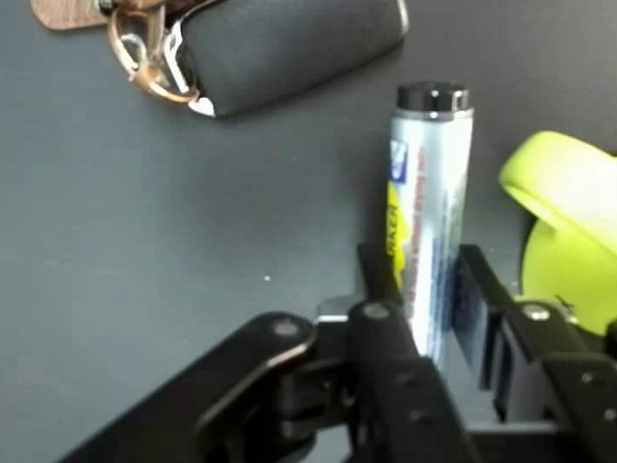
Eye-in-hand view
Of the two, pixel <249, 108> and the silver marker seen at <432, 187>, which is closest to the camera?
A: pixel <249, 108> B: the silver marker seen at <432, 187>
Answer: B: the silver marker seen at <432, 187>
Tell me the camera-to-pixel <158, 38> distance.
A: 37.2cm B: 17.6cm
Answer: B: 17.6cm
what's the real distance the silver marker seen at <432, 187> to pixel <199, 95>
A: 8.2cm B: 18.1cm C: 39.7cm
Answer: A: 8.2cm
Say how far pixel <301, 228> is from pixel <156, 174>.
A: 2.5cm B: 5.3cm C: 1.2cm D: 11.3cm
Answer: B: 5.3cm
